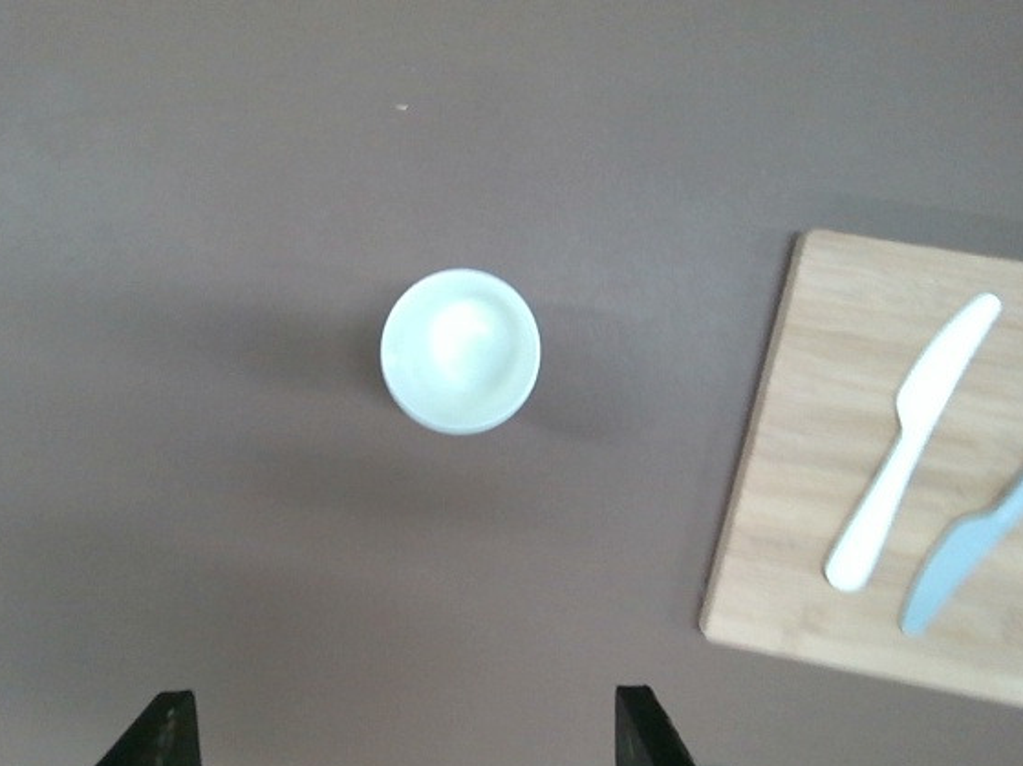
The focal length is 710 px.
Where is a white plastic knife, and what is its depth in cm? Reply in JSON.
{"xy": [934, 375], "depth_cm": 36.6}
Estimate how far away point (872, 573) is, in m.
0.39
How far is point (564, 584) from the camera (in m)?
0.43
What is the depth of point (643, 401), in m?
0.40
